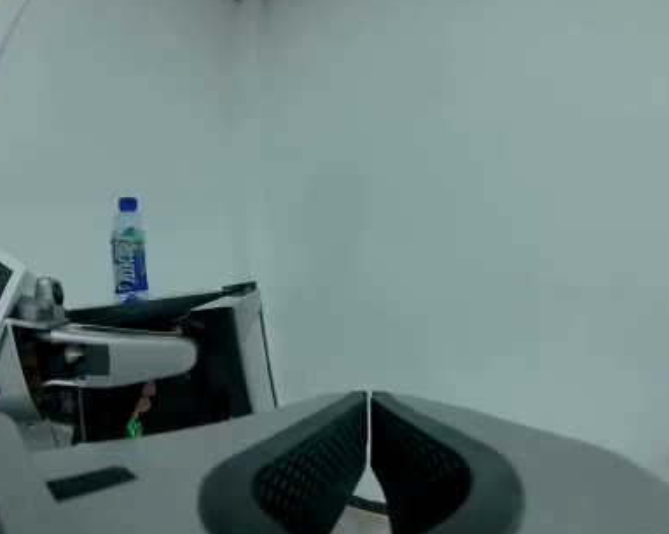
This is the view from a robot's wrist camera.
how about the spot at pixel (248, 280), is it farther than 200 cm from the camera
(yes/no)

No.

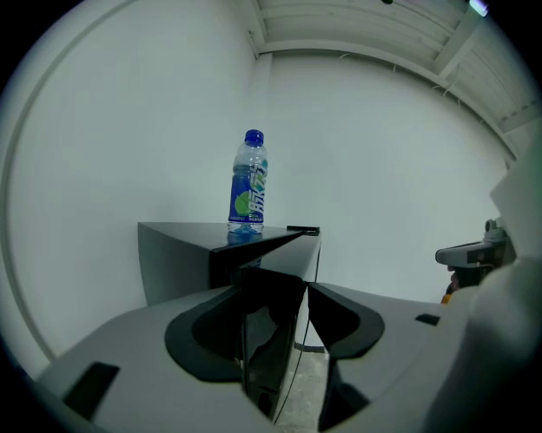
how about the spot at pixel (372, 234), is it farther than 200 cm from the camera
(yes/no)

No.

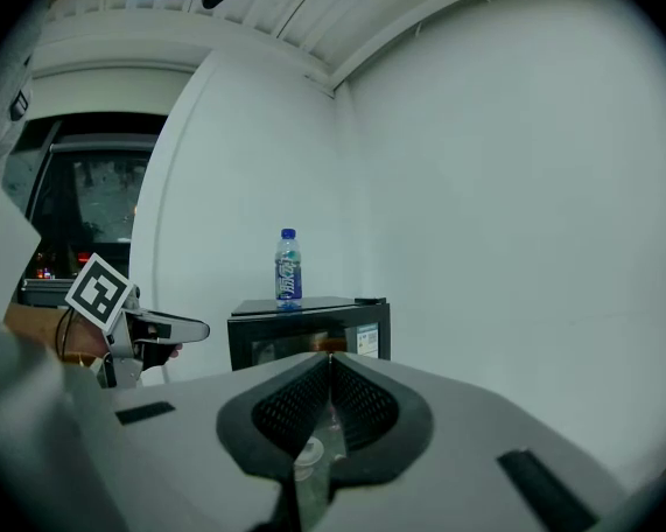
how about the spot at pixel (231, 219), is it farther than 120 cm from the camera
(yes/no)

No.

